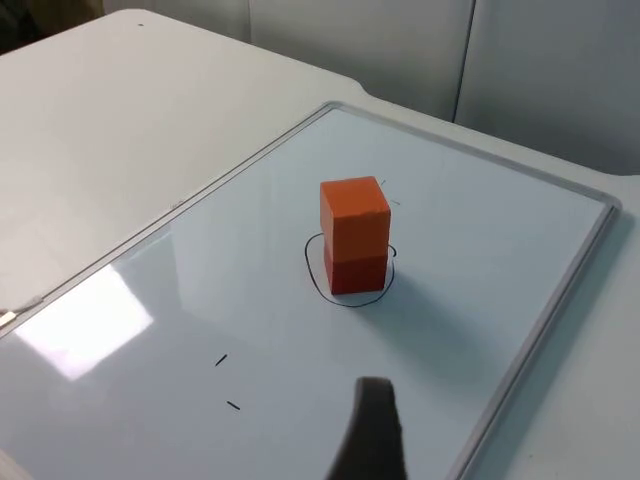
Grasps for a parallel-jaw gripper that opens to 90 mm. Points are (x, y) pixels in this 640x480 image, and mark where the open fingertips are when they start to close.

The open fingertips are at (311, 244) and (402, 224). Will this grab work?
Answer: Yes

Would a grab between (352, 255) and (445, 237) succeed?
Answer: No

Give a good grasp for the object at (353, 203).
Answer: [[312, 206], [401, 232]]

